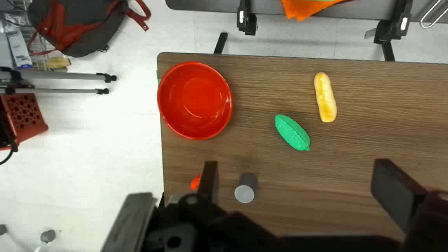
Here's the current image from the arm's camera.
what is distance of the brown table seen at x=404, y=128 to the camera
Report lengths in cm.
Roughly 57.2 centimeters from the viewpoint.
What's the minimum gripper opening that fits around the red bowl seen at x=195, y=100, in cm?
15.6 centimeters, roughly.
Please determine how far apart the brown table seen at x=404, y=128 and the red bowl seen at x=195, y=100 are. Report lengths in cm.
I get 43.9 centimeters.
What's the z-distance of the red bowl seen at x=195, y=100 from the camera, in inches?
The camera is 24.7 inches from the red bowl seen at x=195, y=100.
